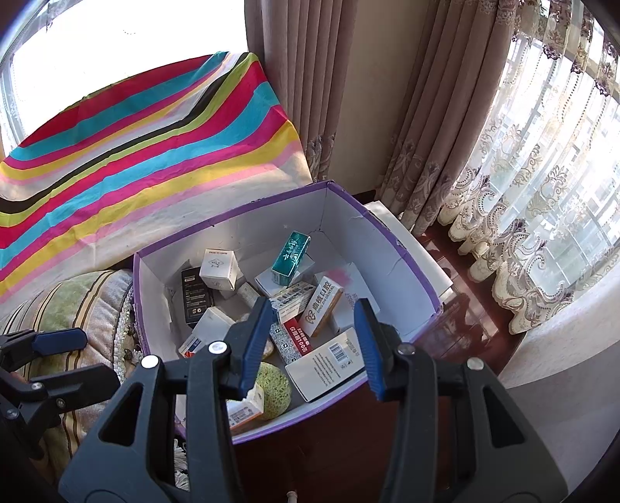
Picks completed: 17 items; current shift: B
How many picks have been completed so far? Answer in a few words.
17 items
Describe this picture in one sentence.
Black gripper fingers with blue pads reach towards a white, purple-edged bin holding small cartons and a few rounded objects, with a striped cloth and curtains behind it.
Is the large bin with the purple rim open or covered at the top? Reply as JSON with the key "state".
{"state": "open"}
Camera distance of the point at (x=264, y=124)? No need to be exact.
15 inches from the camera.
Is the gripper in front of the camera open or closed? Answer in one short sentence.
The gripper is open.
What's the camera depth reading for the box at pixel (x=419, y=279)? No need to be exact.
The camera is 10 inches from the box at pixel (x=419, y=279).
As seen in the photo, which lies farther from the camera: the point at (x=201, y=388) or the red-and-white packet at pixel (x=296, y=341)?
The more distant is the red-and-white packet at pixel (x=296, y=341).
